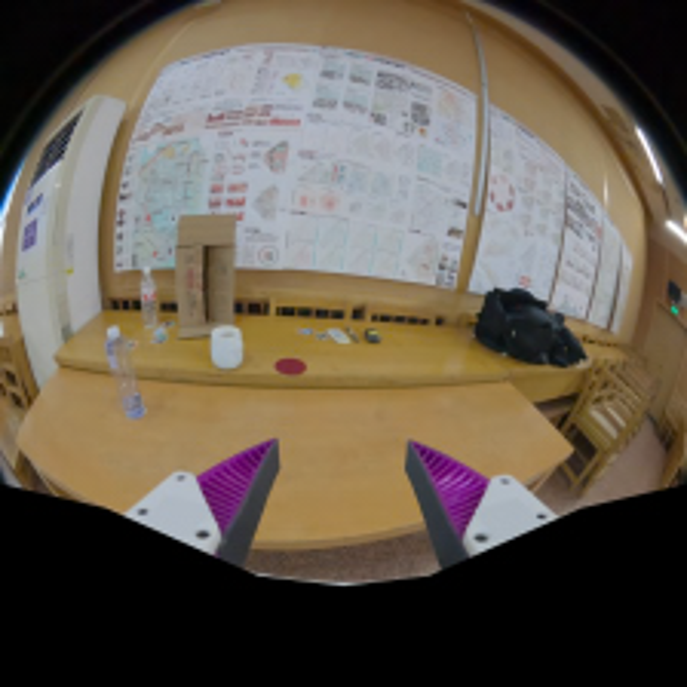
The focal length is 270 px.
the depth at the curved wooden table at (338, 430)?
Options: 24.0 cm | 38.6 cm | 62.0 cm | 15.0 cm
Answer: 62.0 cm
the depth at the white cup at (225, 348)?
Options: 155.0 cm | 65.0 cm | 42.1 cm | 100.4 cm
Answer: 65.0 cm
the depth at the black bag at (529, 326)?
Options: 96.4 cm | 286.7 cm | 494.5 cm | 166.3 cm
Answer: 96.4 cm
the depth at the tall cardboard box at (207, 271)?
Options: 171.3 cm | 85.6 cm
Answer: 85.6 cm
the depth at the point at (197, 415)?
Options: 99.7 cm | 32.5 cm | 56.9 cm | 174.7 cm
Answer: 56.9 cm
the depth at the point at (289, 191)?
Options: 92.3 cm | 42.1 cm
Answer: 92.3 cm
